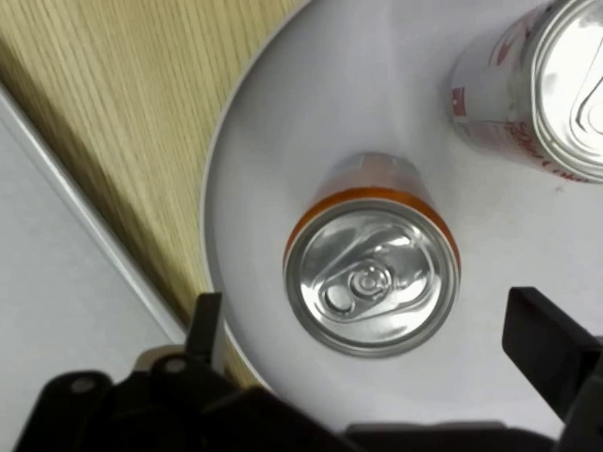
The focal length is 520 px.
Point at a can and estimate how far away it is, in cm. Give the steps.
Location: (371, 253)
Opposite edges: (289, 303), (442, 218)
Size in the image = √((442 − 289)² + (303 − 218)²) = 175 px
Real size ≈ 5.5 cm
Depth = focal length × real size ÷ size in the image = 520 × 5.5 ÷ 175 = 16.3 cm
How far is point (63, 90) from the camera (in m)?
0.271
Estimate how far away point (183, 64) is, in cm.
25.7
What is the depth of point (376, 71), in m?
0.242
